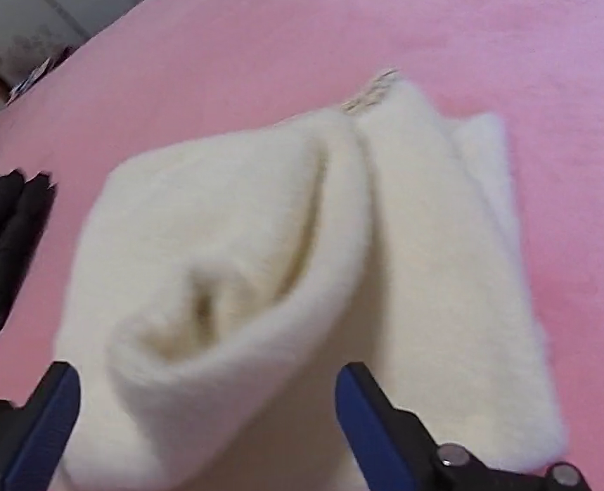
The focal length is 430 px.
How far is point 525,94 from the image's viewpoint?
288mm

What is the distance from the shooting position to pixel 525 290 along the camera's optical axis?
0.684ft

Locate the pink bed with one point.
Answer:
[593, 135]

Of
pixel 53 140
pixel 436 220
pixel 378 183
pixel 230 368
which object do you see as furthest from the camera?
pixel 53 140

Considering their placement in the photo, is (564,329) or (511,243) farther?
(511,243)

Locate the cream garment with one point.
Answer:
(312, 290)

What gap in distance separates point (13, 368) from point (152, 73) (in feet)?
1.835

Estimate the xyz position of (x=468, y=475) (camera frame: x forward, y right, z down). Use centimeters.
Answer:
(7.3, 3.6, 4.4)

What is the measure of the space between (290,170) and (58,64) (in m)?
2.106

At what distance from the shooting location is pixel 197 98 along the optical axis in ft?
1.774

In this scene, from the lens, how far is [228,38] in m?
0.622

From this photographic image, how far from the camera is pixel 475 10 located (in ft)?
1.209

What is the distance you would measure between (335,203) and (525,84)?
0.197 meters

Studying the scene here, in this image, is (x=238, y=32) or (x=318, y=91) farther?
(x=238, y=32)

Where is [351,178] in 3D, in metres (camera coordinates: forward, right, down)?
(0.269, 0.032, -0.042)

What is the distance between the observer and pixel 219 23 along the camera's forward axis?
0.690m

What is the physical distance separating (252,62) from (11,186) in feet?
1.343

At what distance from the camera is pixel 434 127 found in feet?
0.983

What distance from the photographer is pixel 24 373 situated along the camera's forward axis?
1.246ft
